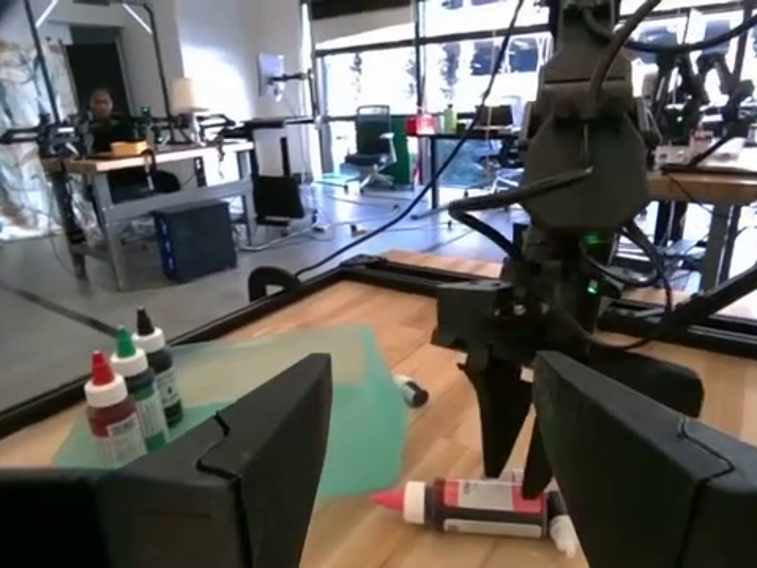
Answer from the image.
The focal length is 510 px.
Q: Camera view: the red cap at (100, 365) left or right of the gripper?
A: Should be left.
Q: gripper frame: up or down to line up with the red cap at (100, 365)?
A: In the gripper's own frame, the vertical direction toward the red cap at (100, 365) is down.
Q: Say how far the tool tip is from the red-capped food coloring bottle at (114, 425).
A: About 14.2 in from the red-capped food coloring bottle at (114, 425).
